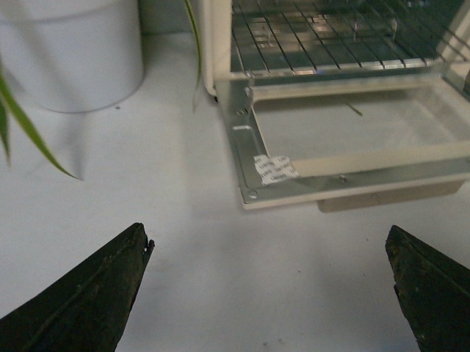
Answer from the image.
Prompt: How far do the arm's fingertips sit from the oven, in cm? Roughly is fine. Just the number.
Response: 27

